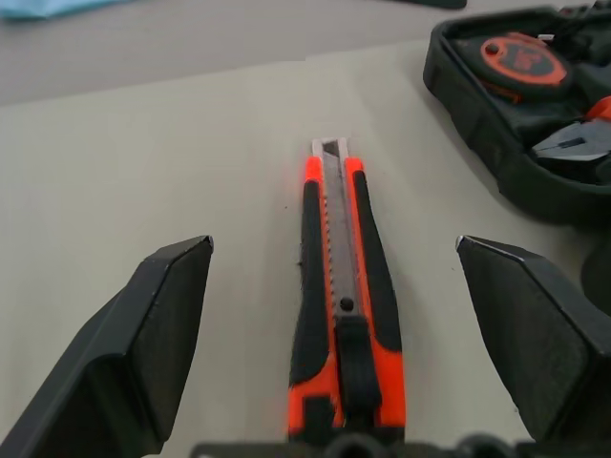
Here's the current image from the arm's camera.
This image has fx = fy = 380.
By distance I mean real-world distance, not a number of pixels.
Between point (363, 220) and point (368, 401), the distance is 6.8 cm.
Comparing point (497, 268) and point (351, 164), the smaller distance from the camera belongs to point (497, 268).
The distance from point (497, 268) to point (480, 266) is 0.8 cm.
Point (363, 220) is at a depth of 14.8 cm.
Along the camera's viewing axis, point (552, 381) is 6.5 cm out.
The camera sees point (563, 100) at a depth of 21.1 cm.
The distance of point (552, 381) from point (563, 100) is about 20.4 cm.
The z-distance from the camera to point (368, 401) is 10.2 cm.
